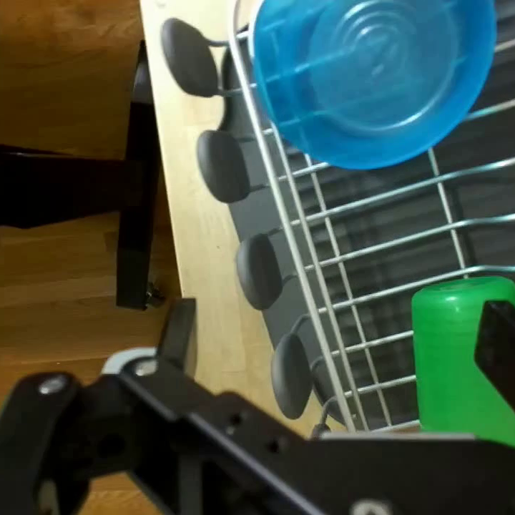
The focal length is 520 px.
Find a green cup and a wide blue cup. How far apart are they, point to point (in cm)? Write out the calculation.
Green cup: at (463, 406), depth ~ 28.4 cm
Wide blue cup: at (371, 66), depth ~ 31.6 cm
Difference in the image plane ~ 20.0 cm
Depth difference = 31.6 - 28.4 = 3.2 cm
Distance = sqrt(difference in the image plane**2 + depth difference**2) = sqrt(20.0**2 + 3.2**2) = 20.3 cm
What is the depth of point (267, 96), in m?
0.296
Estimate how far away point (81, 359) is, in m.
1.485
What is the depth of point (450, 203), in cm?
34.6
